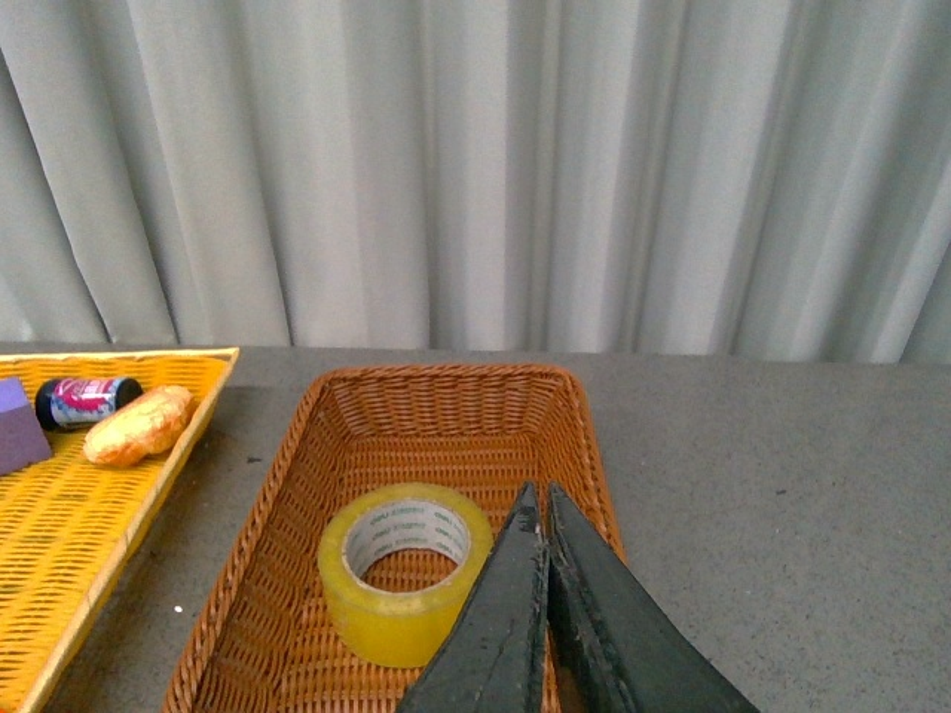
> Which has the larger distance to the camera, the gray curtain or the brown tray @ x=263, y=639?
gray curtain
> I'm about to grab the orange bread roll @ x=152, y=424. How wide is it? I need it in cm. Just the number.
4.8
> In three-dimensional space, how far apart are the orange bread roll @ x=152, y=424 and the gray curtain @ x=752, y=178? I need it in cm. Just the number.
61.7
